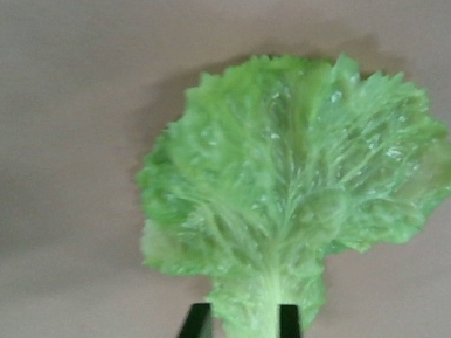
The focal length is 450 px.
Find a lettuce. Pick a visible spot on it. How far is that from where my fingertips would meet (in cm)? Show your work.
Where the fingertips would meet: pixel (247, 332), depth ~ 16.4 cm
Lettuce: pixel (293, 160), depth ~ 14.6 cm
Forward = object depth - fingertip depth = 14.6 - 16.4 = -1.8 cm
Right of the fingertips ~ 1.6 cm
Down from the fingertips ~ -6.2 cm
Total distance = sqrt(forward**2 + right**2 + down**2) = sqrt((-1.8)**2 + 1.6**2 + (-6.2)**2) = 6.7 cm
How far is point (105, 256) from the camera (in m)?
0.20
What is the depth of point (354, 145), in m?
0.15
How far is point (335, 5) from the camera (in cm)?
13.6
